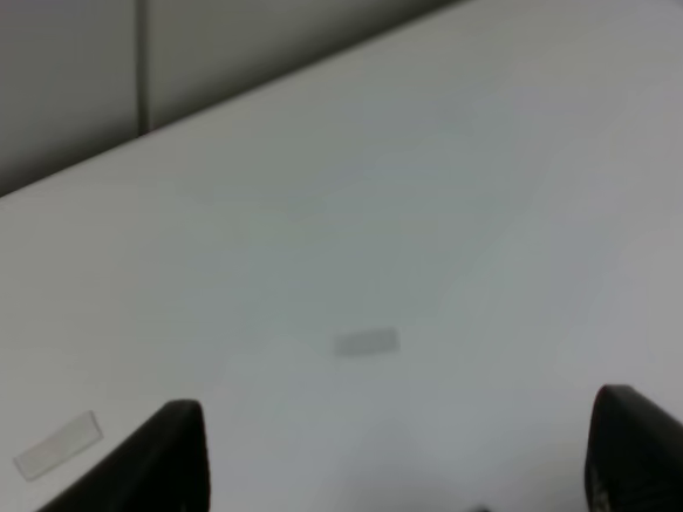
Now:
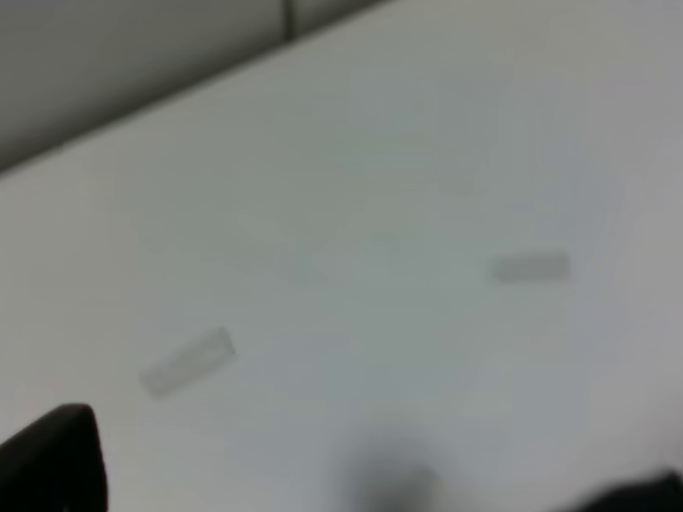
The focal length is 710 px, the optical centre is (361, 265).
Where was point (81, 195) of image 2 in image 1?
out of view
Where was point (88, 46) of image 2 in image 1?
out of view
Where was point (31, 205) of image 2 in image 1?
out of view
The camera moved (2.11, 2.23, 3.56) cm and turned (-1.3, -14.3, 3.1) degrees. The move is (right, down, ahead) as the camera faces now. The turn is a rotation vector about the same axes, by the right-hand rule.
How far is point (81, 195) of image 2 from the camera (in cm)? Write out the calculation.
In image 1: out of view, so can't triangulate
Depth ≈ 33.4 cm
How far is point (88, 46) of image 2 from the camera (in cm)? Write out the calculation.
In image 1: out of view, so can't triangulate
Depth ≈ 34.9 cm
